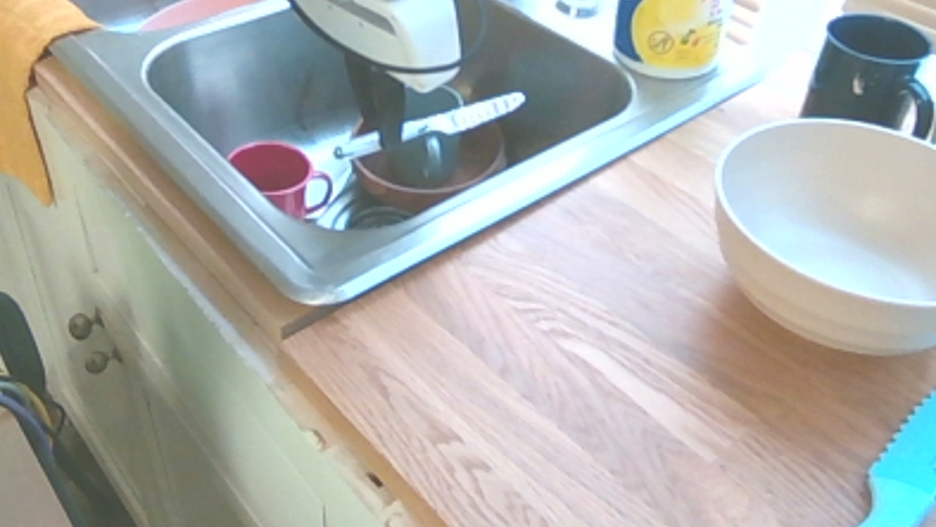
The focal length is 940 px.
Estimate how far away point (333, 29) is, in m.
0.770
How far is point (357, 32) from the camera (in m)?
0.735
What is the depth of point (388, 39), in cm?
69.7
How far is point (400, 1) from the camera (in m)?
0.660
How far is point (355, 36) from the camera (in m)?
0.742
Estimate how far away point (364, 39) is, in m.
0.730
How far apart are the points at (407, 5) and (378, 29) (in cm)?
5.0
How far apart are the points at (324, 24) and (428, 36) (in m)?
0.142
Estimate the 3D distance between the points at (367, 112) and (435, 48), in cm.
14.8
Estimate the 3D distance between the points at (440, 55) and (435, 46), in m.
0.009
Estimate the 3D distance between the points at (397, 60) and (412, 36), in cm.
4.0
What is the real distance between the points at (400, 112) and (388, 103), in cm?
2.0
